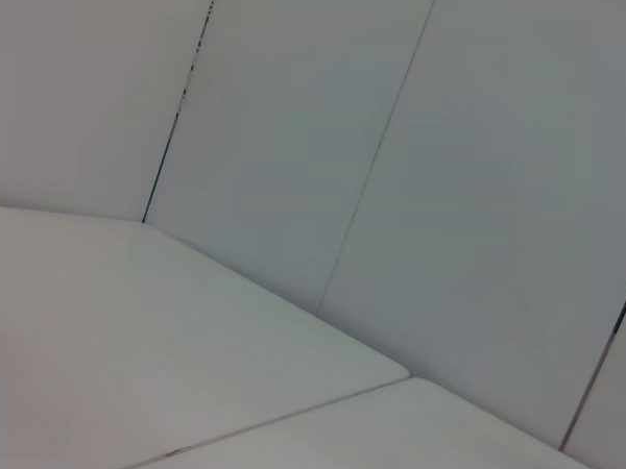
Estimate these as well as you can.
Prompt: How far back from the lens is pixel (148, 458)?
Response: 461 millimetres

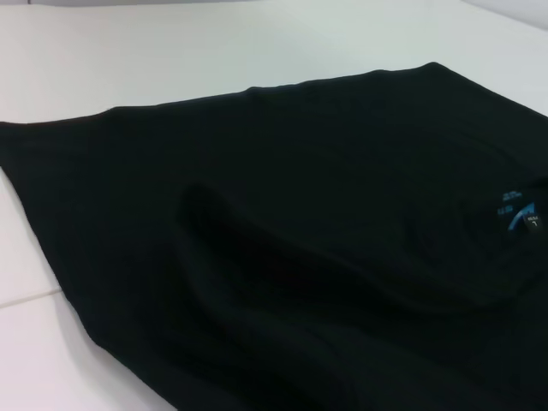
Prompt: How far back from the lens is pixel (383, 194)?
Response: 404 millimetres

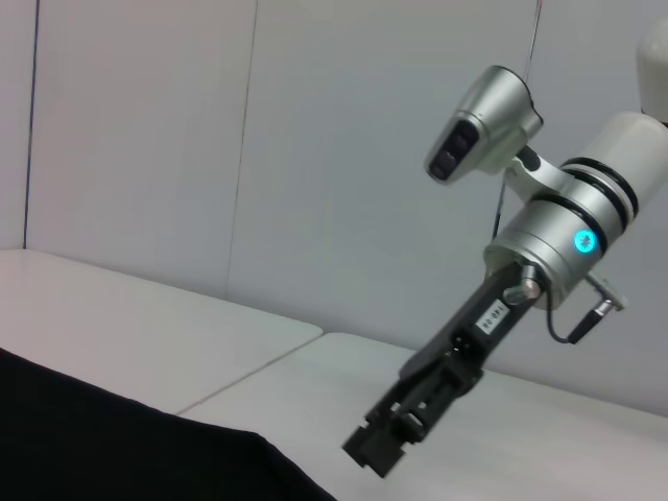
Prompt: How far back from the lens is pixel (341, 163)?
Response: 887 millimetres

